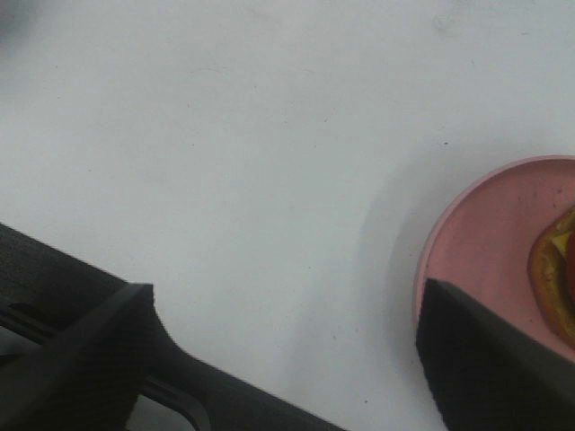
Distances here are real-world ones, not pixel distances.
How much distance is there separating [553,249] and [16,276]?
2.601 feet

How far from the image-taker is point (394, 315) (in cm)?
30.5

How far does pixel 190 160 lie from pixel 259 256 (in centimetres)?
8.6

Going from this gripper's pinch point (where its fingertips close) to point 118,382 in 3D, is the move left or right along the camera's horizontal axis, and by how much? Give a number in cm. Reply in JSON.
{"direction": "left", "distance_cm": 3.6}

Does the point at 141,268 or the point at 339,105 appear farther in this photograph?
the point at 339,105

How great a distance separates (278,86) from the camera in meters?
0.34

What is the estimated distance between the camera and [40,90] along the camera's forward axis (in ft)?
1.09

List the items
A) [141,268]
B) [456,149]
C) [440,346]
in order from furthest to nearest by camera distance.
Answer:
[456,149] → [141,268] → [440,346]

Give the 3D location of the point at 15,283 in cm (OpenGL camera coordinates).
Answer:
(-45.9, -14.4, -76.3)

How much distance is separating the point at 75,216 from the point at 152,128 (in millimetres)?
81

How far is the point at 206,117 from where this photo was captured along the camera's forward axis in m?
0.33

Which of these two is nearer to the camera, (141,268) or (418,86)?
(141,268)

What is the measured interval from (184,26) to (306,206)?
17.0 cm

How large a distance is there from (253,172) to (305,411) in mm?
163

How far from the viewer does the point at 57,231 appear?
1.015 ft

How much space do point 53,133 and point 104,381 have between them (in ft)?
0.93

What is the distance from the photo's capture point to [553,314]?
28.8cm

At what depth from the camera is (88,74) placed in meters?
0.34

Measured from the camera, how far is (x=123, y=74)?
0.34m

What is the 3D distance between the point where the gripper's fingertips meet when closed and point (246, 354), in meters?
0.19

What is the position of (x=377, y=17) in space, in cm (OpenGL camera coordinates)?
(7.1, 14.3, -35.8)

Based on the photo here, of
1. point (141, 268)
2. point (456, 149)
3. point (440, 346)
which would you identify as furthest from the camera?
point (456, 149)

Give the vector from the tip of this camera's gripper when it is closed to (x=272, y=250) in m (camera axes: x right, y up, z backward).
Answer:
(-0.011, -0.005, -0.192)

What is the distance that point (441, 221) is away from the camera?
29.5 cm

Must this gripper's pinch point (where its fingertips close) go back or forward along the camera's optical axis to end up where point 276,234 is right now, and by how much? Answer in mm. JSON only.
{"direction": "forward", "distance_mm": 195}

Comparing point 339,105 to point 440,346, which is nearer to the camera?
point 440,346

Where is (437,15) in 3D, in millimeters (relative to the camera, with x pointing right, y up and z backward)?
(120, 145, -360)
